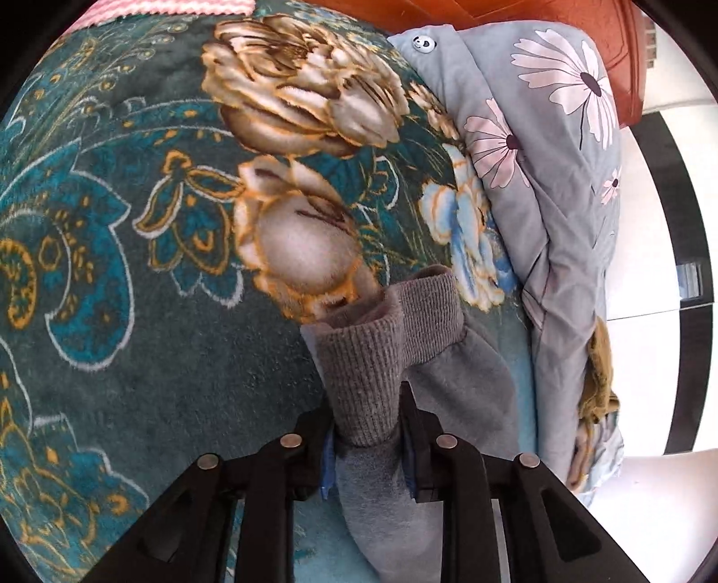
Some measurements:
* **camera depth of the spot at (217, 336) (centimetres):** 11.5
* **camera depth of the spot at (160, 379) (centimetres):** 9.5
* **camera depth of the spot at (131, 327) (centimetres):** 9.1
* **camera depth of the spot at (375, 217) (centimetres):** 18.6
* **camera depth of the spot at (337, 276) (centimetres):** 16.1
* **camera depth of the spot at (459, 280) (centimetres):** 23.2
